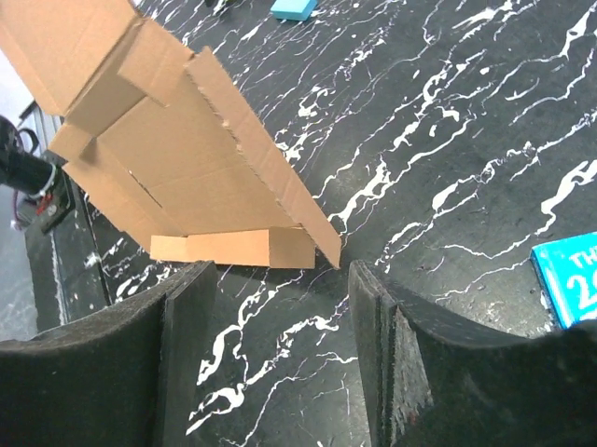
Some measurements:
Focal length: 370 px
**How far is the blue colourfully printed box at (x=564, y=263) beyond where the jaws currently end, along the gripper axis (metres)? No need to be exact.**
0.04m

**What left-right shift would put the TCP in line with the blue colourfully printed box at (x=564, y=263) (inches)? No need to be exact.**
7in to the right

